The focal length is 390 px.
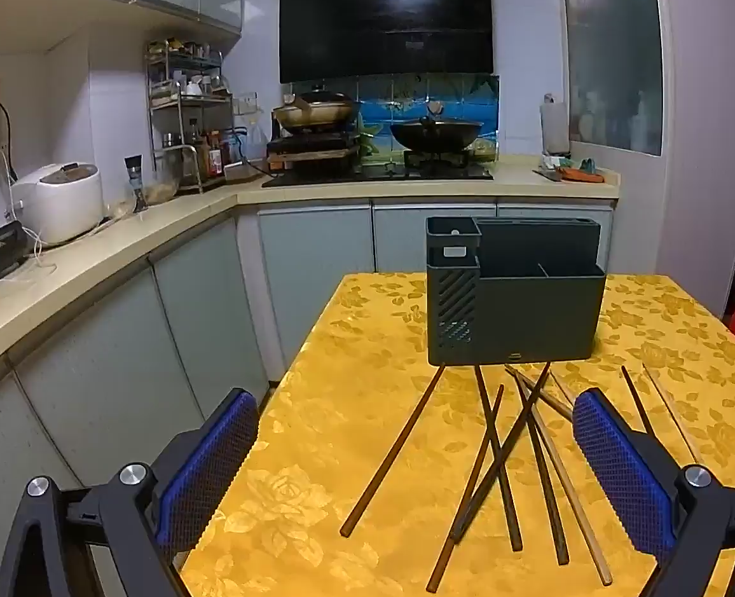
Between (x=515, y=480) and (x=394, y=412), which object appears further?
(x=394, y=412)

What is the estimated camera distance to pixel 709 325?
447 mm

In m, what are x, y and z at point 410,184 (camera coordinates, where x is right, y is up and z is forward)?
(0.119, 0.325, 1.085)

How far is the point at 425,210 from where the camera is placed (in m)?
1.109

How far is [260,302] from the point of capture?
4.349 ft

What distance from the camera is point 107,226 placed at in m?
0.939

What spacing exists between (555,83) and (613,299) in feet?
4.084

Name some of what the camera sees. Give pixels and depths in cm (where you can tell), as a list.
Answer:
- rice cooker (56, 199)
- dark grey utensil holder (514, 301): 41.3 cm
- kitchen counter (63, 270)
- yellow tablecloth (311, 582): 22.6 cm

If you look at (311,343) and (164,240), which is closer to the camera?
(311,343)

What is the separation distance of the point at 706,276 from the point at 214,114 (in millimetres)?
1863

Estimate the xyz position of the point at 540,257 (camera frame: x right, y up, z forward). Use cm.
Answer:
(20.4, 4.9, 43.0)

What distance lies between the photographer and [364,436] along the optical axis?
14.43 inches

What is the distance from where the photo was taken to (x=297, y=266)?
1244 mm

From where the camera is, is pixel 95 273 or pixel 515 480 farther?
pixel 95 273

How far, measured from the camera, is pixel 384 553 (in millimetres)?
246

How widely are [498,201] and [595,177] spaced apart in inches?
13.94

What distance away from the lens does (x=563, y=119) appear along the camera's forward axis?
4.279 ft

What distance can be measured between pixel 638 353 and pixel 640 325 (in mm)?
84
